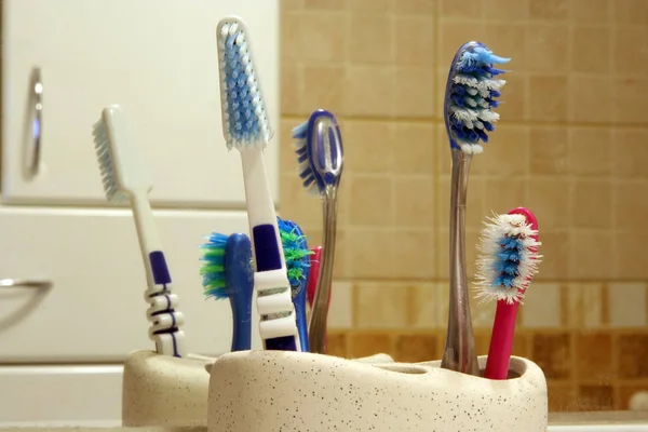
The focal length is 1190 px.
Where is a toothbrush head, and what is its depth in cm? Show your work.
Pixel: (240, 89)
Edge pixels: (229, 17), (248, 146)
Size in pixels = √((248 − 229)² + (146 − 17)²) = 130 px
Actual size ≈ 3.6 cm
Distance = focal length × actual size ÷ size in pixels = 1190 × 3.6 ÷ 130 = 33.0 cm
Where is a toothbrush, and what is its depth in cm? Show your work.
Pixel: (255, 178)
Edge pixels: (229, 19), (287, 350)
Size in pixels = √((287 − 229)² + (350 − 19)²) = 336 px
Actual size ≈ 9.1 cm
Distance = focal length × actual size ÷ size in pixels = 1190 × 9.1 ÷ 336 = 32.2 cm
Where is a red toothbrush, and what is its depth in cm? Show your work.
Pixel: (505, 279)
Edge pixels: (495, 378), (514, 210)
Size in pixels = √((514 − 495)² + (378 − 210)²) = 169 px
Actual size ≈ 4.8 cm
Distance = focal length × actual size ÷ size in pixels = 1190 × 4.8 ÷ 169 = 33.8 cm
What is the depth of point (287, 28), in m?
0.47
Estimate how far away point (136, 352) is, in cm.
42.3
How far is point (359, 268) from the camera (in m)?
0.48
